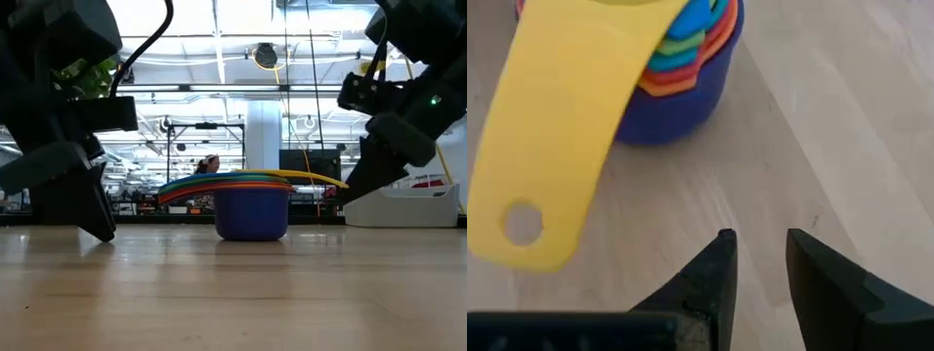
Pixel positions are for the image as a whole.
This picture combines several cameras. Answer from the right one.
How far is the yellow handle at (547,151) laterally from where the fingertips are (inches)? It comes to 2.2 inches left.
